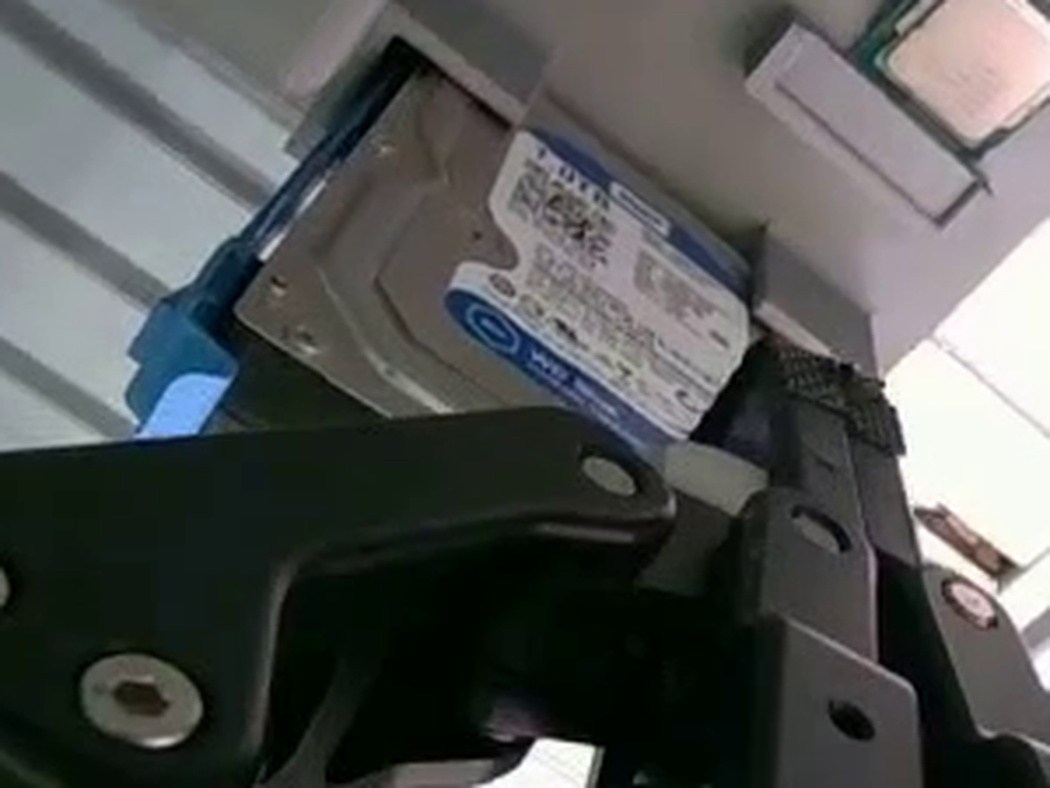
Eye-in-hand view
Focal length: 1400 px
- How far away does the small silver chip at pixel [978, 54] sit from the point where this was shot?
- approx. 287 mm
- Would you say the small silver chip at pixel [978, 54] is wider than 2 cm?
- yep
